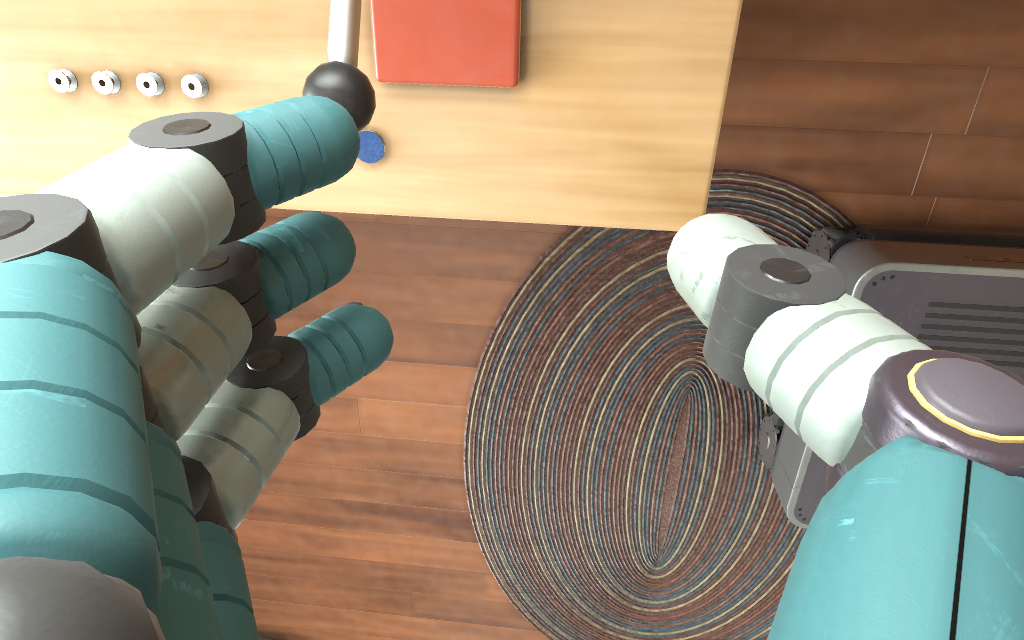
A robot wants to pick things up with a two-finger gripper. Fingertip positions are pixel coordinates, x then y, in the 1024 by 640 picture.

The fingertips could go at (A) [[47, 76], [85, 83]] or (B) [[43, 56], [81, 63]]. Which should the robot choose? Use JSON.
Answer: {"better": "A", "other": "slips"}

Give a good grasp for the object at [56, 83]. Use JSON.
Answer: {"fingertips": [[56, 57], [75, 102]]}

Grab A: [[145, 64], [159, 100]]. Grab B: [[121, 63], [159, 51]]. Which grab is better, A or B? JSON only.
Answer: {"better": "A", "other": "misses"}

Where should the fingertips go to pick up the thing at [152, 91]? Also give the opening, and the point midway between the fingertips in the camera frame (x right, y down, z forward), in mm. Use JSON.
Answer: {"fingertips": [[144, 58], [162, 105]], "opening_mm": 42, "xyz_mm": [-345, -229, 583]}

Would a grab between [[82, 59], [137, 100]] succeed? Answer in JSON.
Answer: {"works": true}

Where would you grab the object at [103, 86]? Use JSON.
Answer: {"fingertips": [[100, 58], [118, 104]]}

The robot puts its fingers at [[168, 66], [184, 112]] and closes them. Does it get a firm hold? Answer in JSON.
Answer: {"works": false, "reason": "misses"}

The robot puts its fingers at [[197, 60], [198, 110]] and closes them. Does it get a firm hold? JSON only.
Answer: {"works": true}

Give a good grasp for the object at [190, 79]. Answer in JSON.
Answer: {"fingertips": [[188, 62], [206, 108]]}

